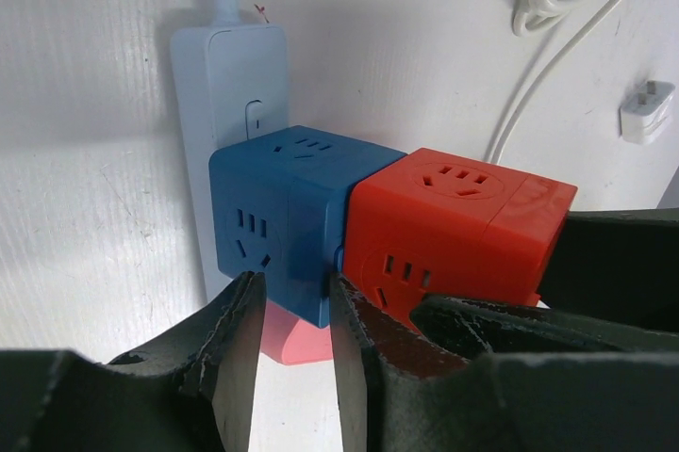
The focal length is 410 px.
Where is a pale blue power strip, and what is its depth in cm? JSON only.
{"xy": [228, 85], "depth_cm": 17.4}
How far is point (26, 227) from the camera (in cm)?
19.1
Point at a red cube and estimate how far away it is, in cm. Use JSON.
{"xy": [450, 217], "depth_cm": 12.4}
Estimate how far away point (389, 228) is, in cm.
13.6
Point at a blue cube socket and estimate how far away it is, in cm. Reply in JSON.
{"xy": [289, 217], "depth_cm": 15.2}
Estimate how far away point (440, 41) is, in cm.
25.5
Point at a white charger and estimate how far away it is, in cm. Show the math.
Location: (646, 108)
Edges: (640, 143), (650, 80)
Apparent span = √((650 − 640)² + (143 − 80)²) = 64 px
Actual span ≈ 5.9 cm
Distance = focal length × actual span ÷ apparent span = 410 × 5.9 ÷ 64 = 37.8 cm
